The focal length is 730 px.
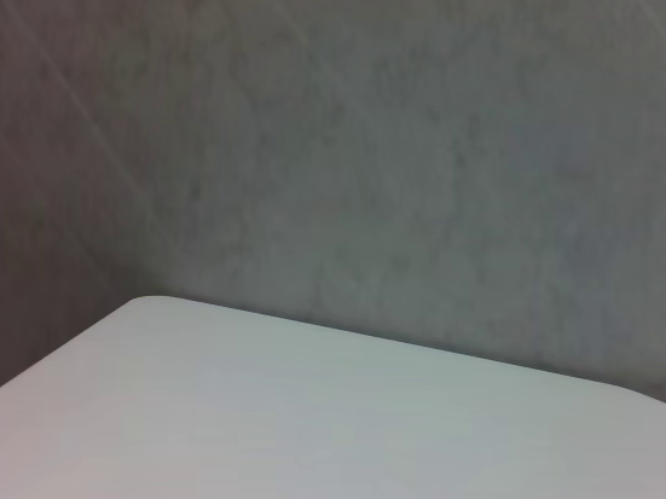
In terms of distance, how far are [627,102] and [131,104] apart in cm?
34.7

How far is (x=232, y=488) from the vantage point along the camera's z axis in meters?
0.35

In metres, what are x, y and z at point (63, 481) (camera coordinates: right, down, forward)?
(-0.125, 0.108, 0.346)

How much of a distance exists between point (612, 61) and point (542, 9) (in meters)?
0.06

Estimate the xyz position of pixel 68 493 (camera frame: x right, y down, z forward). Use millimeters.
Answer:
(-120, 111, 337)

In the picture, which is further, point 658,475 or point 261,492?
point 658,475

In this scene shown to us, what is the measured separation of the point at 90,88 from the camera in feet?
1.81

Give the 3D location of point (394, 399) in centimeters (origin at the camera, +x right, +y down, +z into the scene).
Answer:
(3.9, 9.6, 46.7)

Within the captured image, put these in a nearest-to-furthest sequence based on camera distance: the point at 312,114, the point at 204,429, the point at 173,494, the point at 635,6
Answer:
the point at 173,494
the point at 204,429
the point at 635,6
the point at 312,114

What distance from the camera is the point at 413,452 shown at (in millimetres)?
408

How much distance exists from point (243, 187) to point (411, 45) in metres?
0.16

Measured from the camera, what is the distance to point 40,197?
58.3 cm

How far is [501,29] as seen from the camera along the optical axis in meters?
0.49

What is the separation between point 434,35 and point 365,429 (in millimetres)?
261

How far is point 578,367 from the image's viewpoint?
0.55 m

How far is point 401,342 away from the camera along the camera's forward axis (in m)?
0.56

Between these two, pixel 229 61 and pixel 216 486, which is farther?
pixel 229 61

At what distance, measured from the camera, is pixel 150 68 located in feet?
1.76

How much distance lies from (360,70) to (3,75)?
0.885ft

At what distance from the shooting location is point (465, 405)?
0.47m

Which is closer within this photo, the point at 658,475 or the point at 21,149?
the point at 658,475

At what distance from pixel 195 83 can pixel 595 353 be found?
352mm

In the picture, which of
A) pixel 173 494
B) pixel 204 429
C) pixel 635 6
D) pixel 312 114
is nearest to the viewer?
pixel 173 494
